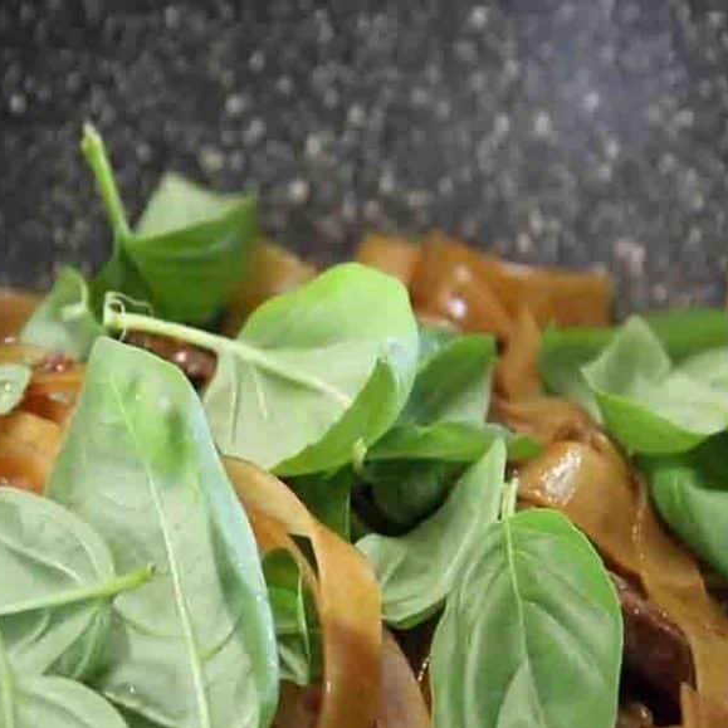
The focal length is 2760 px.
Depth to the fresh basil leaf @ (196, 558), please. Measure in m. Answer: 0.389 m
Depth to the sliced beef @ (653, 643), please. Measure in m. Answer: 0.419 m
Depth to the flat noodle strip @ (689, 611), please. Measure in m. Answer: 0.433 m
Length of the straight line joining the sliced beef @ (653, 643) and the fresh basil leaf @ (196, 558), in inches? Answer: 3.0 in
